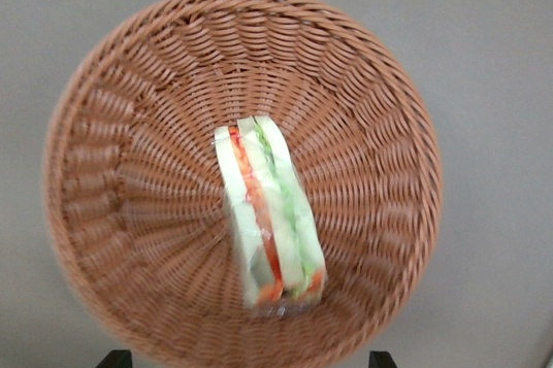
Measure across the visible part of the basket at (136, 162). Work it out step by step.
True size ≈ 29.0 cm
Edges: (45, 184), (441, 184)
Size in the image = 441 - 45 = 396 px
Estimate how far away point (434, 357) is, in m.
0.369
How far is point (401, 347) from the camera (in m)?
0.368
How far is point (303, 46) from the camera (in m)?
0.296
